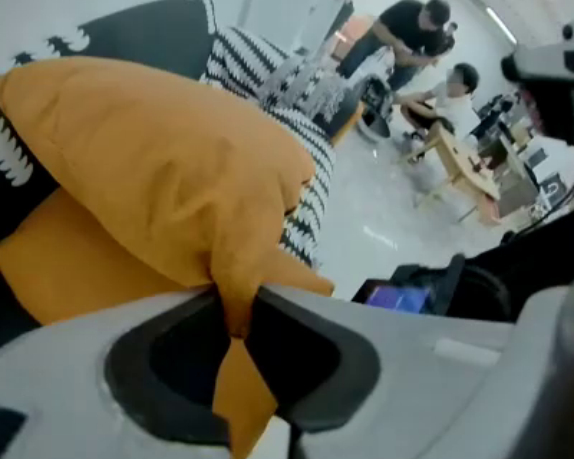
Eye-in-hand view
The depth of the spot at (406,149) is 220.9 centimetres.
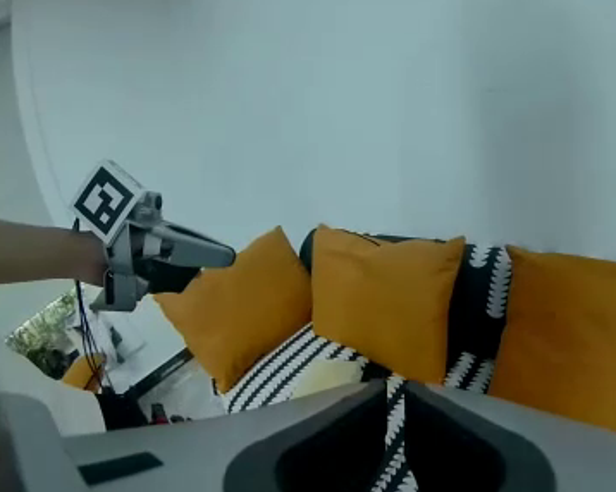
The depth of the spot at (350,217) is 93.0 centimetres.
